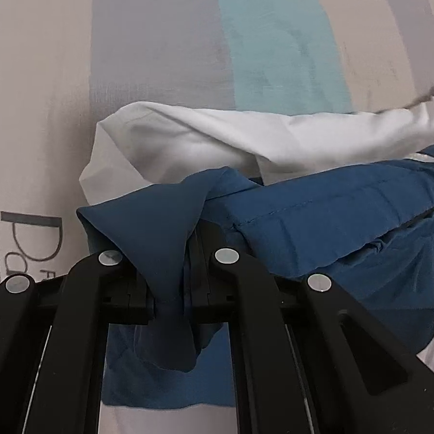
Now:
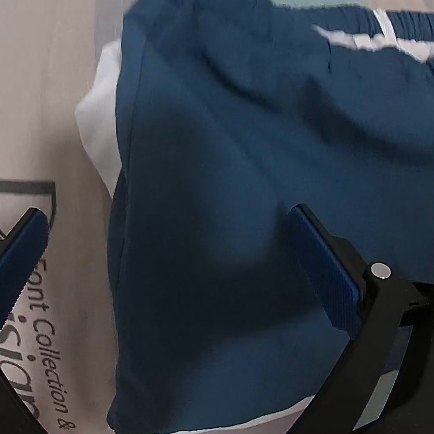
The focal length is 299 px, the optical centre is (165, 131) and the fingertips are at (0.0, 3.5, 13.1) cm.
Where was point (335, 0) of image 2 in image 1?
[305, 64]
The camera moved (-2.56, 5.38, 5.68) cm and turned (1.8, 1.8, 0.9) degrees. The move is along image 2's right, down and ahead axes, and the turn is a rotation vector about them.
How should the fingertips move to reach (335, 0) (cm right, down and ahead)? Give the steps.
In image 1: (305, 64)
Lens distortion: too large to triangulate
Estimated depth ≈ 24.3 cm
Right of the camera ≈ 17.0 cm
Down from the camera ≈ -13.0 cm
Offset = (right, down, depth) − fingertips = (17.0, -13.0, 24.3) − (0.0, 3.5, 13.1) = (17.0, -16.5, 11.2) cm
Would closing now pinch that exact spot? no
